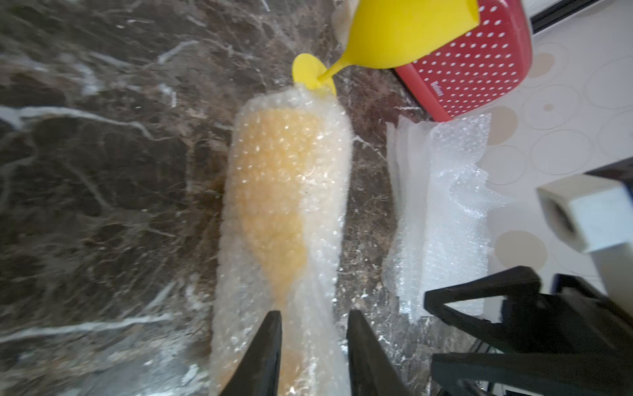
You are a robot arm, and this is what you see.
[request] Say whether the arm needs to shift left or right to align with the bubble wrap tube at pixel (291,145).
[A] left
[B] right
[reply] [A] left
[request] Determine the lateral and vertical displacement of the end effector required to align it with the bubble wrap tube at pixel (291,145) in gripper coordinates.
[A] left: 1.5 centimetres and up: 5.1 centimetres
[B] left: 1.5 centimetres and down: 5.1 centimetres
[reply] [A] left: 1.5 centimetres and up: 5.1 centimetres
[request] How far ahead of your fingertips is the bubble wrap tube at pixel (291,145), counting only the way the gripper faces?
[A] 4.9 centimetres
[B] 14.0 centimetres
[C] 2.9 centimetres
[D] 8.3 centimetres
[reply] [D] 8.3 centimetres
